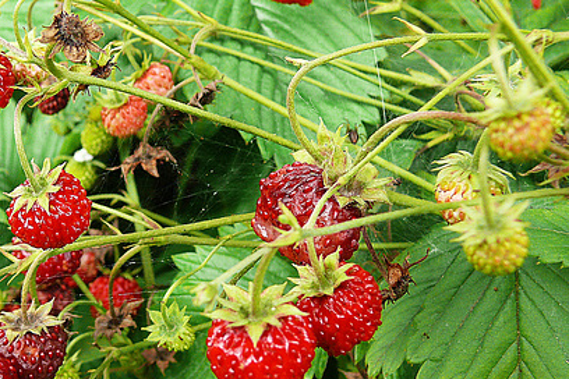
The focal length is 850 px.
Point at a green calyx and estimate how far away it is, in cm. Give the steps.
Location: (342, 166)
Edges: (311, 142), (388, 202)
Span in the image = sqrt((388 - 311)^2 + (202 - 142)^2) = 98 px
Real span ≈ 1.4 cm
Depth = focal length * real span / span in the image = 850 * 1.4 / 98 = 12.1 cm
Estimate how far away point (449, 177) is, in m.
0.13
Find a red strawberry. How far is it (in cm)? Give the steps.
Location: (301, 205)
Edges: (262, 180), (353, 251)
Span in the image = sqrt((353 - 262)^2 + (251 - 180)^2) = 115 px
Real span ≈ 1.6 cm
Depth = focal length * real span / span in the image = 850 * 1.6 / 115 = 11.8 cm
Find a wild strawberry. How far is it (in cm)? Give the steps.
Location: (260, 344)
Edges: (214, 312), (303, 376)
Span in the image = sqrt((303 - 214)^2 + (376 - 312)^2) = 110 px
Real span ≈ 1.4 cm
Depth = focal length * real span / span in the image = 850 * 1.4 / 110 = 10.8 cm
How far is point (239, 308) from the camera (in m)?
0.11
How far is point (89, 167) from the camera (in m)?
0.19
